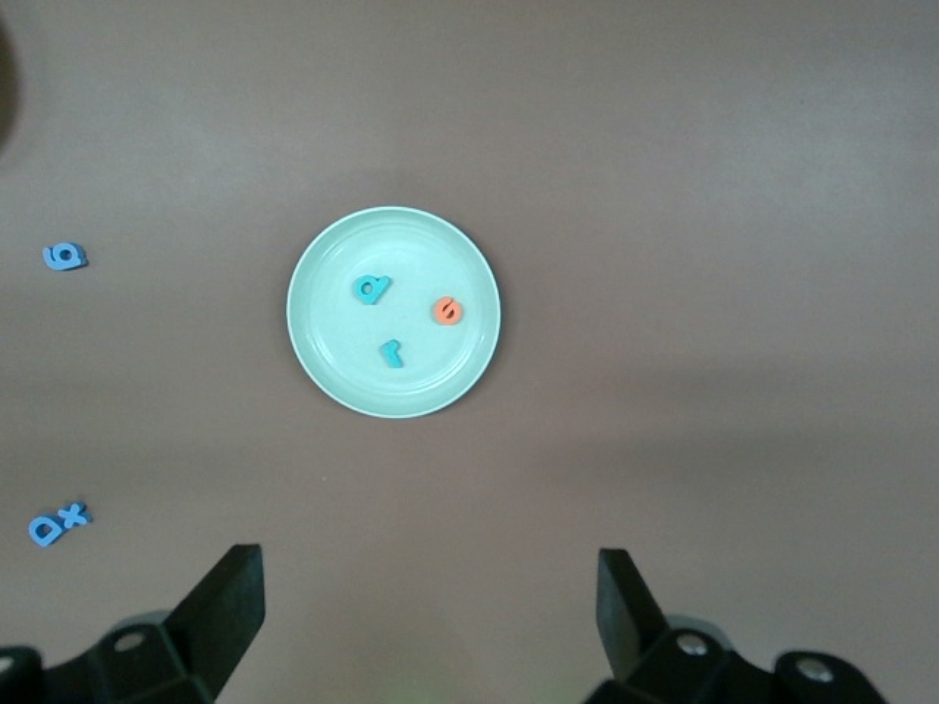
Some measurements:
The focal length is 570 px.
(1) Width across the green plate at (x=329, y=374), please.
Solution: roughly 199 mm
